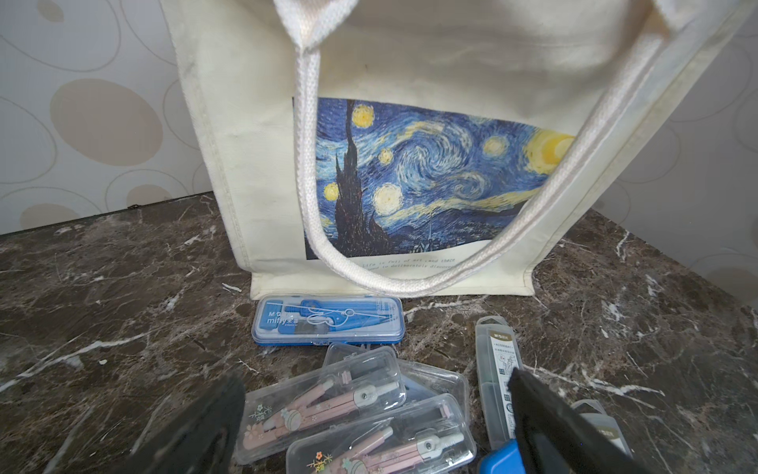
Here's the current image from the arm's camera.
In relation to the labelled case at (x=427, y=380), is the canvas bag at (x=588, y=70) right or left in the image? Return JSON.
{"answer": "right"}
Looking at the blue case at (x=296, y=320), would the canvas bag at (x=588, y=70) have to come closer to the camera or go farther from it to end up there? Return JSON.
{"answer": "farther"}
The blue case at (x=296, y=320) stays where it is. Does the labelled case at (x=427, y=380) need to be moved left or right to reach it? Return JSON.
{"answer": "left"}
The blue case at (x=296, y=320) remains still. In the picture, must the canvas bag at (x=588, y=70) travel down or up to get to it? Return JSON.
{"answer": "down"}
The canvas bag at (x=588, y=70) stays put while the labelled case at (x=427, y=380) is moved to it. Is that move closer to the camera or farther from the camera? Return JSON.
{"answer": "closer"}
